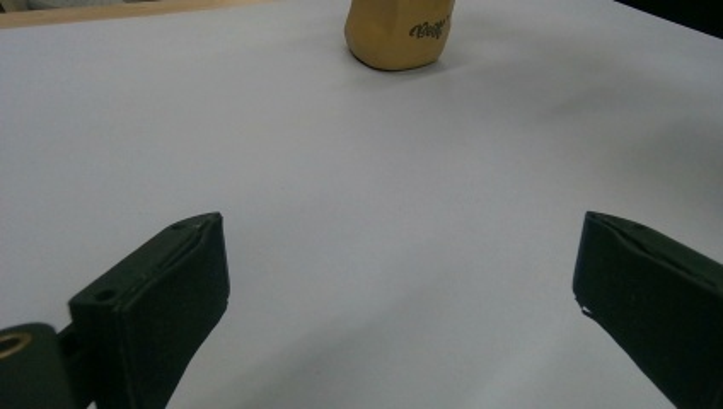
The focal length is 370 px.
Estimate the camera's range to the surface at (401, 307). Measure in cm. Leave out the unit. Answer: 15.0
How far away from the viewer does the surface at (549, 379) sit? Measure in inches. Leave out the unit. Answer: 5.4
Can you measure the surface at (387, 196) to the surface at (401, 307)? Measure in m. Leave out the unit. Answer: 0.064
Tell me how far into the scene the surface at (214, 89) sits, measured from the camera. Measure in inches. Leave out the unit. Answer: 9.8
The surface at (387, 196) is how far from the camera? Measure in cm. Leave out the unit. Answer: 19.5
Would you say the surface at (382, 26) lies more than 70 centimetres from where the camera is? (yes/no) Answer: No
